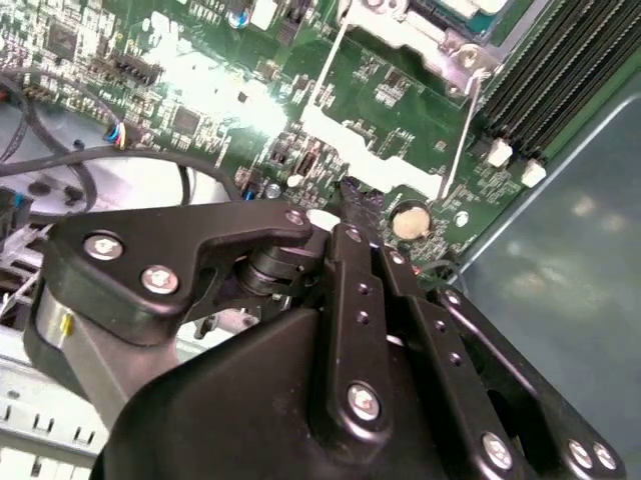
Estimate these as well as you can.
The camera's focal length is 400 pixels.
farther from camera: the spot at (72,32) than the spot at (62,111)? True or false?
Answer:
False
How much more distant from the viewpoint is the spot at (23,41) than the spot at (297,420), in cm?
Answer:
10.6 cm
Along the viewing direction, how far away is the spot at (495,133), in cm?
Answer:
17.7 cm
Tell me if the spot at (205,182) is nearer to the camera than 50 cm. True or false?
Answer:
True
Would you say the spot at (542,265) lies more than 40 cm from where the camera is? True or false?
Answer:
False
